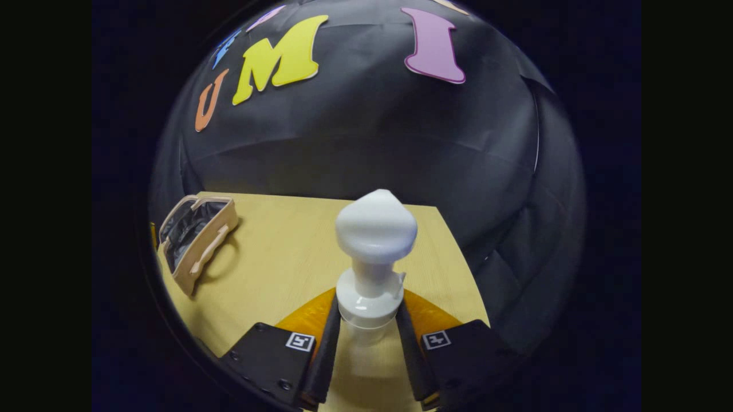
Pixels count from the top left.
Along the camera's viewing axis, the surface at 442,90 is 14.3 inches out.
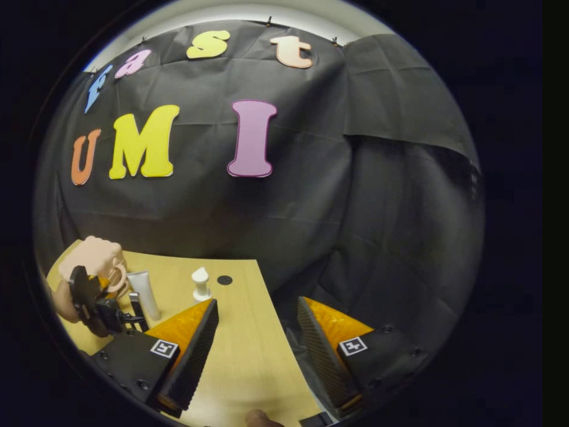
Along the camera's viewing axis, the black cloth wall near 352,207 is 34.1 inches out.
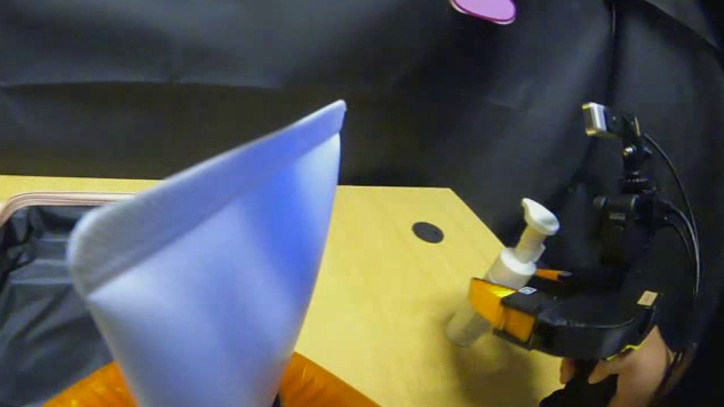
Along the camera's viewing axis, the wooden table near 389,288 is 16.4 inches out.
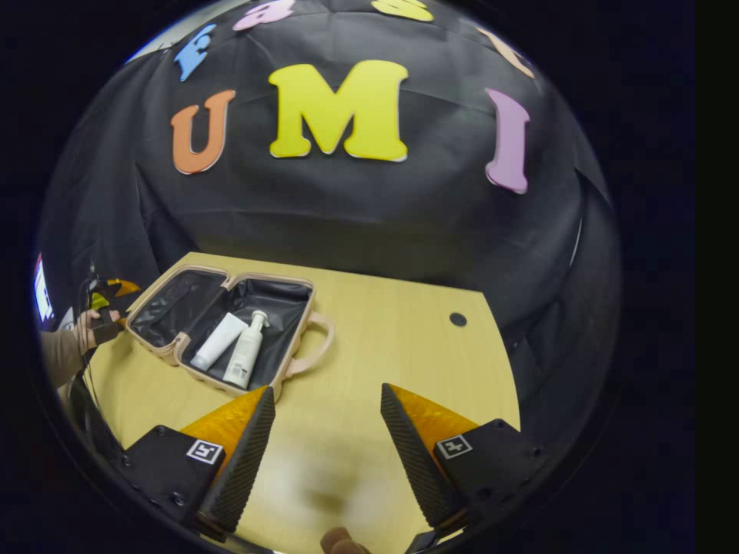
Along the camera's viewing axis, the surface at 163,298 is 18.6 inches out.
